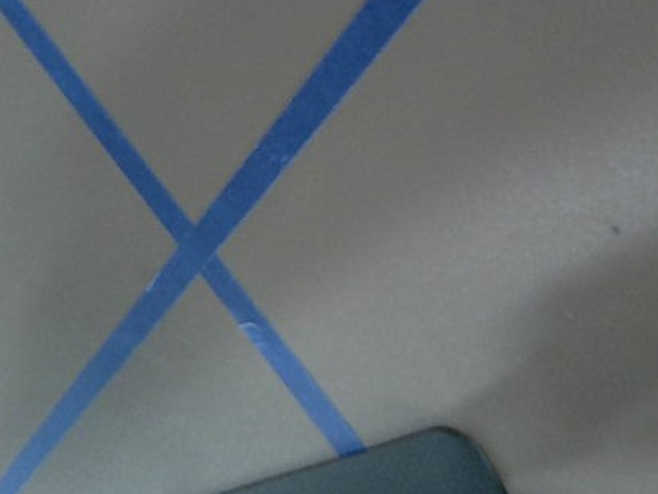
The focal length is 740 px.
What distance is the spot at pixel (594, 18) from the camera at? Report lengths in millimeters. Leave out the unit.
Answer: 136
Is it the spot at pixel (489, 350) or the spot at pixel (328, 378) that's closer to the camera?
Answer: spot at pixel (489, 350)
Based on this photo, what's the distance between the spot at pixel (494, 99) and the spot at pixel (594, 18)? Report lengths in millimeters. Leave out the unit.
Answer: 27
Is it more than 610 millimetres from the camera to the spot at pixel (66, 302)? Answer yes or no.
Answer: No.
